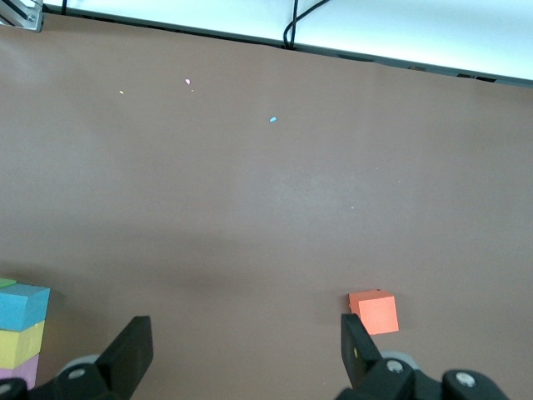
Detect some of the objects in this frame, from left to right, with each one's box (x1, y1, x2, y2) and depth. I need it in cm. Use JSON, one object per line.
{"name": "yellow block", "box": [0, 321, 44, 369], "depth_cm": 51.7}
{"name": "blue block", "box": [0, 283, 50, 332], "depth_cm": 52.2}
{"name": "purple block", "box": [0, 354, 39, 389], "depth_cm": 55.1}
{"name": "green block", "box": [0, 278, 17, 288], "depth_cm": 56.3}
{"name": "orange cube", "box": [349, 289, 399, 335], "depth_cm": 53.1}

